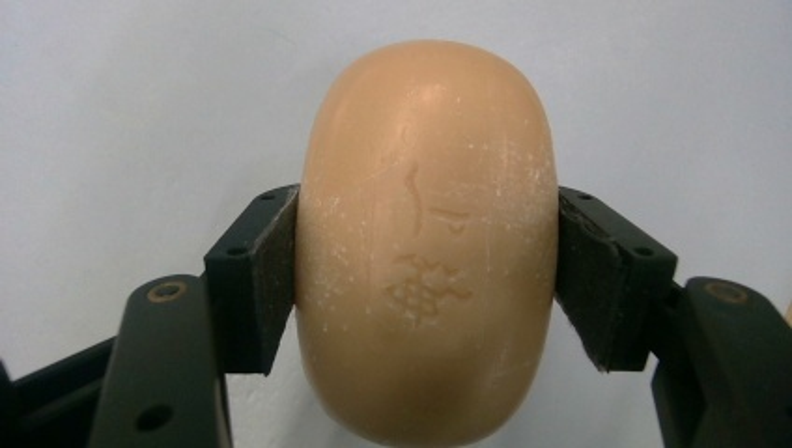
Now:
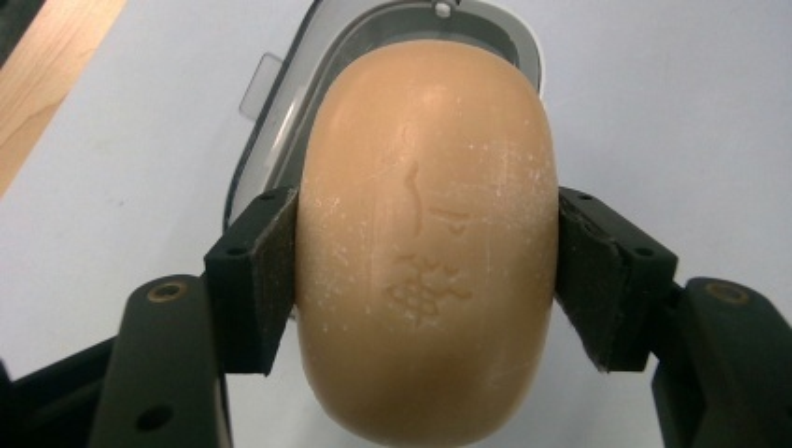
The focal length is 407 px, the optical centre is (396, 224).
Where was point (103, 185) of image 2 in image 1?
out of view
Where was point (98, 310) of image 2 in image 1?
out of view
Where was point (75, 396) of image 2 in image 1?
on the gripper
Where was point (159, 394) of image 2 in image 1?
on the gripper
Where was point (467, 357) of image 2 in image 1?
moved
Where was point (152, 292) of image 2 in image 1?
on the gripper
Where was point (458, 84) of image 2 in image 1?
moved
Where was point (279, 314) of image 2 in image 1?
on the gripper
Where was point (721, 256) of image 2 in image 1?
out of view
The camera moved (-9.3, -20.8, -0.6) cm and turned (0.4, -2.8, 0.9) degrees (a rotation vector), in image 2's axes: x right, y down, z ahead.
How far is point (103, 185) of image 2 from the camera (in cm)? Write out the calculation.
In image 1: out of view, so can't triangulate
Depth ≈ 19.1 cm
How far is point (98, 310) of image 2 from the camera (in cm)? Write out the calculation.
In image 1: out of view, so can't triangulate
Depth ≈ 18.5 cm
